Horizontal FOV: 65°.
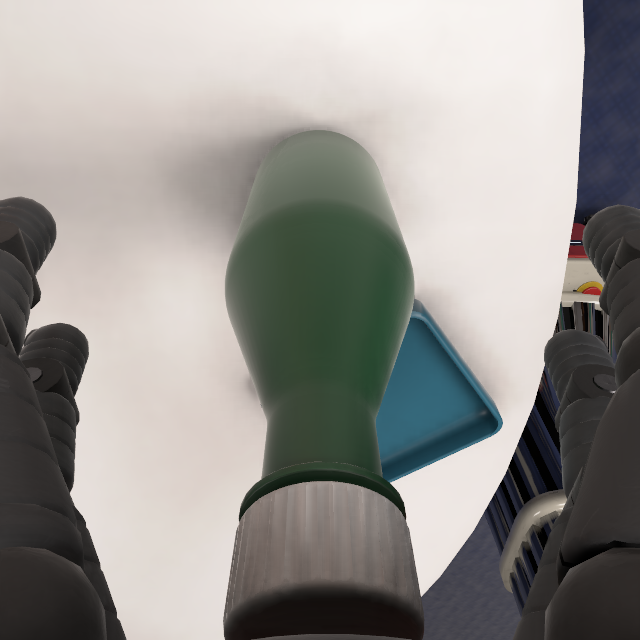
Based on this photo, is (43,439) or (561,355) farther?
(561,355)

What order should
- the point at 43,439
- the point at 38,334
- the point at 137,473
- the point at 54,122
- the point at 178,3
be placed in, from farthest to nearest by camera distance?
the point at 137,473, the point at 54,122, the point at 178,3, the point at 38,334, the point at 43,439

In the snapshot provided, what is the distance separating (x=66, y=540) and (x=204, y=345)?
0.216 meters

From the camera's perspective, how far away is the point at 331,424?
0.087 metres

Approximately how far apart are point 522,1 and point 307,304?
0.498 ft

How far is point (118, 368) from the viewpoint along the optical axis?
27.1cm

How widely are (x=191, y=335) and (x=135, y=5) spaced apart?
14.6cm

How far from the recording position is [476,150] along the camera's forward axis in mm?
208

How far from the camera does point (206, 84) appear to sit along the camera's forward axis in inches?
7.63

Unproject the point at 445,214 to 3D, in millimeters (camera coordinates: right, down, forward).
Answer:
(56, -47, 224)

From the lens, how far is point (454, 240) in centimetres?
23.1

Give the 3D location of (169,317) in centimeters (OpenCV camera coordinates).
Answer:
(-7.7, -0.1, 25.3)

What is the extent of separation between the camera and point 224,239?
23.0cm

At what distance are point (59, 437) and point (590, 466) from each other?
102mm

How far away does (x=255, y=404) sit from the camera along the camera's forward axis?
11.29 inches

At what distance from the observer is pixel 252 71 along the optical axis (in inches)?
7.54

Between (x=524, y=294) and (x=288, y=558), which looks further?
(x=524, y=294)

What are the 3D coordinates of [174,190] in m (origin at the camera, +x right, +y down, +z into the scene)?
(-0.063, -0.056, 0.217)

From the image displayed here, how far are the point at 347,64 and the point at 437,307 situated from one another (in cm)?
12.0

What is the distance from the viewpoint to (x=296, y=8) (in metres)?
0.180

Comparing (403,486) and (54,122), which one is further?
(403,486)

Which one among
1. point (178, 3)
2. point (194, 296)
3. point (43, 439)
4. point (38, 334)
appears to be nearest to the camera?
point (43, 439)

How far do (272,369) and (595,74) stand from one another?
3.373 feet
